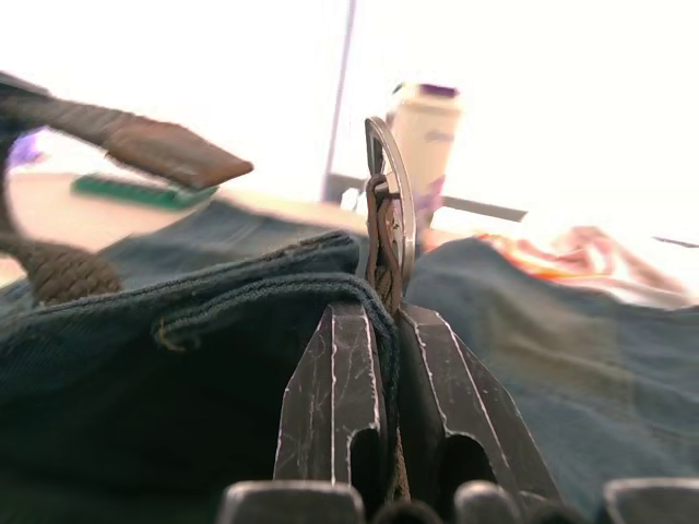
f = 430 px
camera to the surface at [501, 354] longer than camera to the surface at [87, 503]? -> yep
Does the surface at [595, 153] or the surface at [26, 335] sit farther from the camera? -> surface at [595, 153]
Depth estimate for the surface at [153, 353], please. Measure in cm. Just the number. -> 11
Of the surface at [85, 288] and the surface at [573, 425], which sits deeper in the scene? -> surface at [573, 425]
